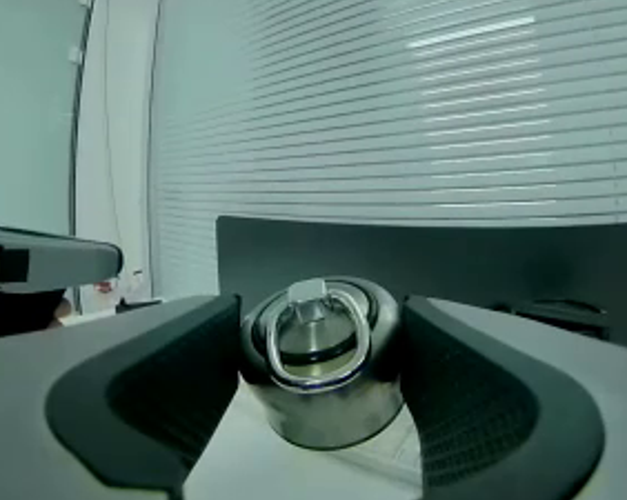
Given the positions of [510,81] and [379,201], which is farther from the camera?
[379,201]

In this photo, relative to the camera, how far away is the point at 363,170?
1.689ft

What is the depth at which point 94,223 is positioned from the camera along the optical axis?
155.7cm

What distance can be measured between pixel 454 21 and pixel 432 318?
475 millimetres

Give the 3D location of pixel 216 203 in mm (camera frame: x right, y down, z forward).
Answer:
(-217, -98, 738)

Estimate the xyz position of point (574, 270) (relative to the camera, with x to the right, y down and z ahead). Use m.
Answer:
(0.295, 0.042, 0.336)

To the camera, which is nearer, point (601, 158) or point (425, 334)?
point (425, 334)

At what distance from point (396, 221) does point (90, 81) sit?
1705mm

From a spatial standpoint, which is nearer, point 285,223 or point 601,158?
point 601,158

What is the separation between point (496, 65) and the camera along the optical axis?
1.184ft

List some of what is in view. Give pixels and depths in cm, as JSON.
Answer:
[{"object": "lid", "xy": [321, 387], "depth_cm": 9.3}]

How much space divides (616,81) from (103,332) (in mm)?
505

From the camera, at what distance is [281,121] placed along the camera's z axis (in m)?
0.596

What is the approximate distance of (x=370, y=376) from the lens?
0.096 m

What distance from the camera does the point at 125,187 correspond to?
151.5 cm

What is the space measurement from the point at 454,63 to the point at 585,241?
28.9 cm

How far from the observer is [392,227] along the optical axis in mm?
461

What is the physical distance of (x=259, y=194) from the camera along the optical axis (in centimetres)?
65.7
